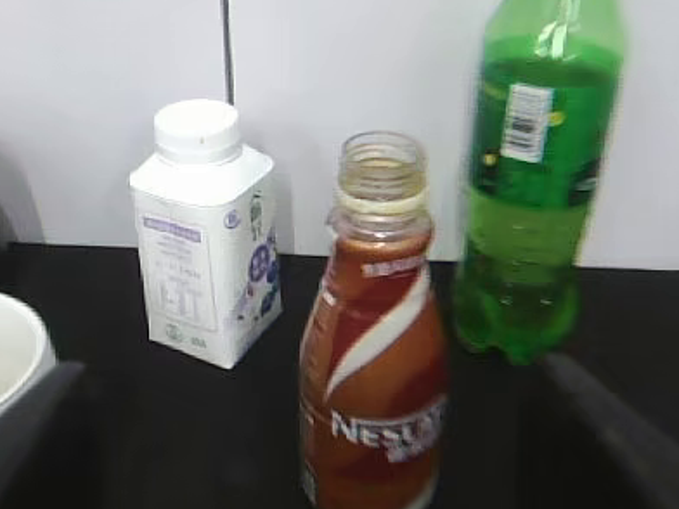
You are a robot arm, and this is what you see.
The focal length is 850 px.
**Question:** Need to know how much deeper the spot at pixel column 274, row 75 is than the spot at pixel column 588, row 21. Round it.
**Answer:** Just about 12 cm.

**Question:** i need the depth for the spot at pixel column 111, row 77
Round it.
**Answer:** Roughly 49 cm.

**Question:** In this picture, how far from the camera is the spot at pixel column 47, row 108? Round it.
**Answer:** It's about 50 cm away.

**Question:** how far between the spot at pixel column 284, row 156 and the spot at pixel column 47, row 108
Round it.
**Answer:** Approximately 14 cm.

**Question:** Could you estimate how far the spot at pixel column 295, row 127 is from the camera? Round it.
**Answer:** Estimated at 49 cm.

